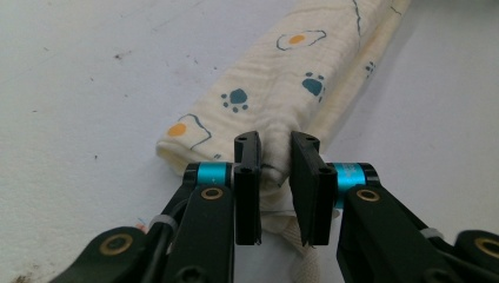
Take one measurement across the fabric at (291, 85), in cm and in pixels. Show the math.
Physical span ≈ 7.0 cm
Edges: (250, 50), (337, 124)
Apparent span = √((337 − 250)² + (124 − 50)²) = 114 px
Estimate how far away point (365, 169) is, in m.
0.08
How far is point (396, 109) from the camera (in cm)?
16.9
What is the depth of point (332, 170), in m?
0.07
